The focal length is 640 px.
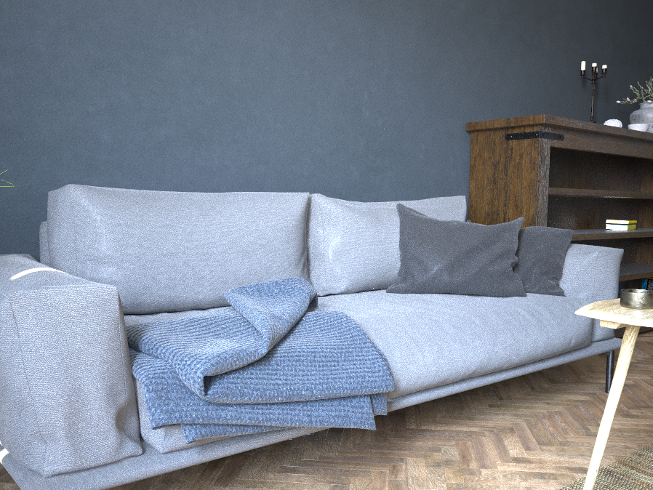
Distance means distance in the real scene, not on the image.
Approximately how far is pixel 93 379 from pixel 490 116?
2699 millimetres

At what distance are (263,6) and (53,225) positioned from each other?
1213mm

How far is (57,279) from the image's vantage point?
1335 mm

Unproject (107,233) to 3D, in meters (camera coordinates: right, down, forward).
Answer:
(-0.61, -0.03, 1.81)

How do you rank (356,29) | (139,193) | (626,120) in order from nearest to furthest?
1. (139,193)
2. (356,29)
3. (626,120)

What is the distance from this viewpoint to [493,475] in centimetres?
179

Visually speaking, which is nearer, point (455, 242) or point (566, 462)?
point (566, 462)

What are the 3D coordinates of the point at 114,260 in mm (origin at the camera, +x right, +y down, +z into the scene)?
(-593, 44, 1817)

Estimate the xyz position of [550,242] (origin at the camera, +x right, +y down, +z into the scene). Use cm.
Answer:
(88, -1, 252)

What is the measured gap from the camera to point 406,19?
2.99 meters

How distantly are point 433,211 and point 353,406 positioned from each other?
1.32 m

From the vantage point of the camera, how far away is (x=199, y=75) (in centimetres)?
235

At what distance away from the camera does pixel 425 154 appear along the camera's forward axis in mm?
3119

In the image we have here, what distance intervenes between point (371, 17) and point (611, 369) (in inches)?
70.9

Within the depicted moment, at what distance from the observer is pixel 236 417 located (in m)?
1.34

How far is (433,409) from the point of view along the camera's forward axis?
2.37 meters

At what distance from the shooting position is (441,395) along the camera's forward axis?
6.09ft

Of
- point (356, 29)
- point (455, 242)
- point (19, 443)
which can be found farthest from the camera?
point (356, 29)

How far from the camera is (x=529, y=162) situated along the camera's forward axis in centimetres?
302

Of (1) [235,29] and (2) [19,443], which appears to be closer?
(2) [19,443]

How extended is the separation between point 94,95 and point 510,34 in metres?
2.30

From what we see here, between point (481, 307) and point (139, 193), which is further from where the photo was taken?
point (481, 307)

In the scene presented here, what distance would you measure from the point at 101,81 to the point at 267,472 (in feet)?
4.42
